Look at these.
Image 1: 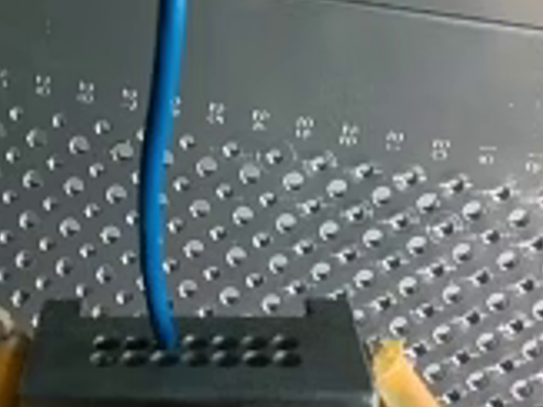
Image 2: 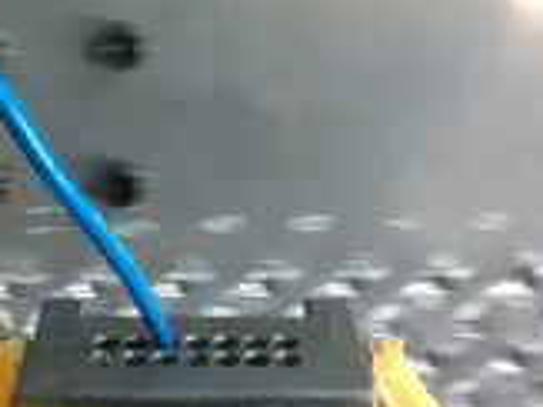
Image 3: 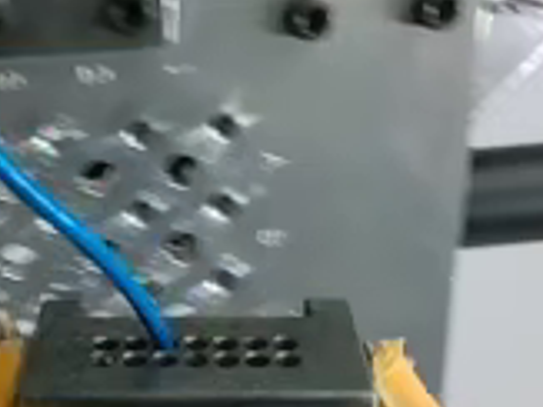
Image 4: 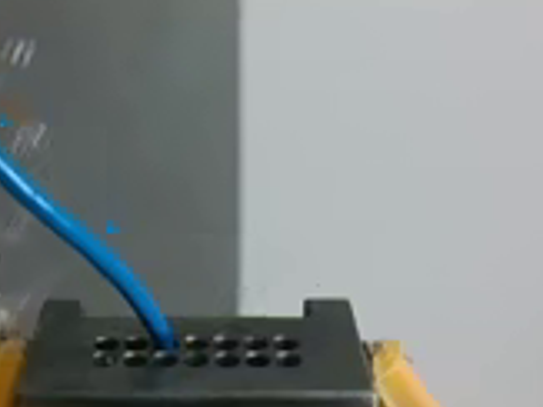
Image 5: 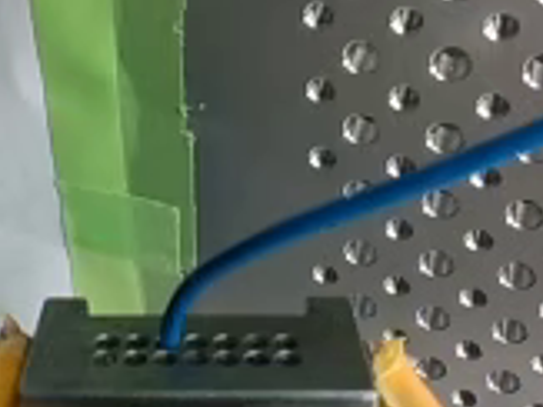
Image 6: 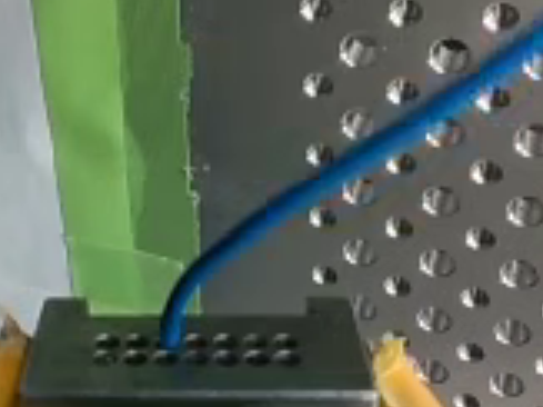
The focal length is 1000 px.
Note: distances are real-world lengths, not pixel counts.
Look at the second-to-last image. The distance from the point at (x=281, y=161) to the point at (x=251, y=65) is 0.029 meters.
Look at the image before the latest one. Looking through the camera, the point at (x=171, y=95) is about 0.263 meters away.
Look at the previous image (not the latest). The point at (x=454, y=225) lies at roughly 0.264 meters from the camera.
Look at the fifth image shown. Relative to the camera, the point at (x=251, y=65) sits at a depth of 0.250 meters.
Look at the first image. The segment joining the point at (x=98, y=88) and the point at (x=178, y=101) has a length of 0.037 meters.
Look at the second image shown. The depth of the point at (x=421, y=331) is 0.240 meters.
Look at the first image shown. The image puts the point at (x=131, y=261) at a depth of 0.472 meters.
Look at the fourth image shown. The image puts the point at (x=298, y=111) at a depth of 0.273 meters.
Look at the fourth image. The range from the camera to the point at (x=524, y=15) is 0.278 meters.
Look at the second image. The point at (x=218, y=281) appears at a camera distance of 0.231 meters.
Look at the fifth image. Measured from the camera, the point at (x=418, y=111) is 0.245 meters away.
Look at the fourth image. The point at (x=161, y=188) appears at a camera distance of 0.237 meters.
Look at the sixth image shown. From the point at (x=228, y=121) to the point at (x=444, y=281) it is 0.072 meters.
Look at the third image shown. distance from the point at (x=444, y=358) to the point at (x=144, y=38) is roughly 0.121 meters
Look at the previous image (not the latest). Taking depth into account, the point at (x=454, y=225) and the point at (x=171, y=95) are 0.081 meters apart.
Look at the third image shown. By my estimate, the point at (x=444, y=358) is 0.275 meters from the camera.
